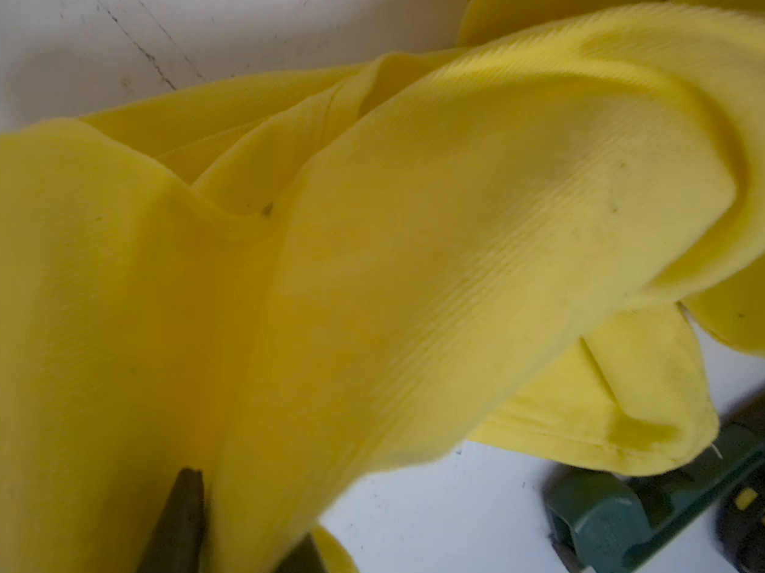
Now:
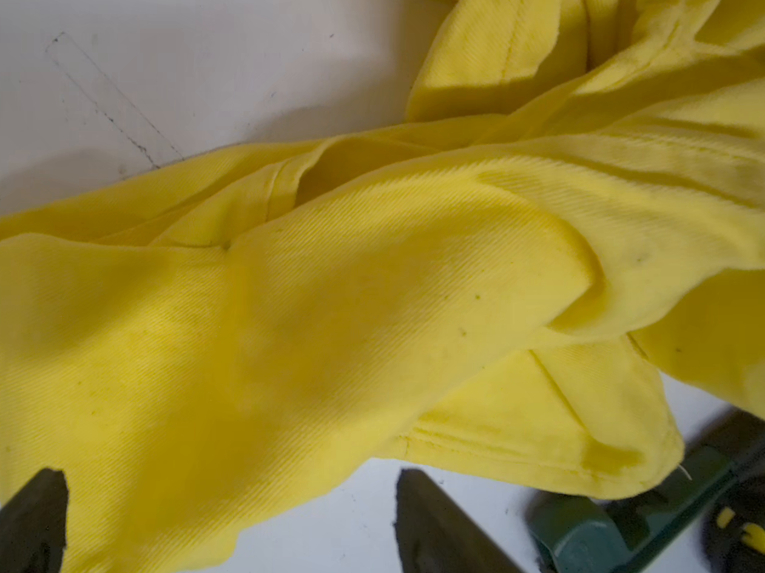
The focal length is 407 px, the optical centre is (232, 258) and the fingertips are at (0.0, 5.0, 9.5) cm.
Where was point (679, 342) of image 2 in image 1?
[743, 307]
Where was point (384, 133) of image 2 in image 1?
[438, 56]
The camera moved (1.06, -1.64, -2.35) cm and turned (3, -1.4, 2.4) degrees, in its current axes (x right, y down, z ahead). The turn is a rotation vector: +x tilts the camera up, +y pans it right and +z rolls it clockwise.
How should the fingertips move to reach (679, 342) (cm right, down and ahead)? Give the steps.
In image 1: (743, 307)
Lens distortion: small
With the camera's turn undone = (743, 307) rotated by (-3, 1.4, -2.4) degrees = (775, 308)
Shift in x = 775 - 679 = 96 px
Pixels from centre = 775 - 232 = 543 px
Depth = (focal length × move right - pixels from centre × move ahead) / shift = (407 × 1.06 - 543 × (-2.35)) / 96 = (431.42 - (-1276.05)) / 96 = 1707.47 / 96 = 17.8 cm
Right of the camera ≈ 19.6 cm
Down from the camera ≈ 3.4 cm
From the fingertips = (right, down, depth) - fingertips = (19.6, 3.4, 17.8) - (0.0, 5.0, 9.5) = (19.6, -1.6, 8.3) cm
Between the fingers? no
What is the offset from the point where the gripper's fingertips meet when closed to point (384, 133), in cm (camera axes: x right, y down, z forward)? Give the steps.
In image 1: (438, 56)
Lens distortion: small
With the camera's turn undone = (438, 56) rotated by (-3, 1.4, -2.4) degrees = (437, 71)
Shift in y = 71 - 133 = -62 px
Pixels from centre = 71 - 258 = -187 px
Depth = (focal length × move down - pixels from centre × move ahead) / shift = (407 × (-1.64) - (-187) × (-2.35)) / (-62) = (-667.48 - 439.45) / (-62) = -1106.93 / (-62) = 17.9 cm
Right of the camera ≈ 6.7 cm
Down from the camera ≈ -5.2 cm
From the fingertips = (right, down, depth) - fingertips = (6.7, -5.2, 17.9) - (0.0, 5.0, 9.5) = (6.7, -10.2, 8.4) cm
Between the fingers? no
